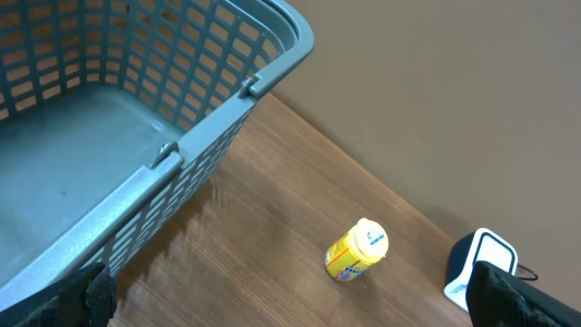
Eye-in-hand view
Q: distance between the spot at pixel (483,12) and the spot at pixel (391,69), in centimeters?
Around 16.2 cm.
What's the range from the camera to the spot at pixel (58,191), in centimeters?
The camera is 42.1 cm from the spot at pixel (58,191).
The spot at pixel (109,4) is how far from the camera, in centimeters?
Somewhere near 44.9 cm.
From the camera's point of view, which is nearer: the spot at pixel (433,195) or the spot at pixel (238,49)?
The spot at pixel (238,49) is closer.
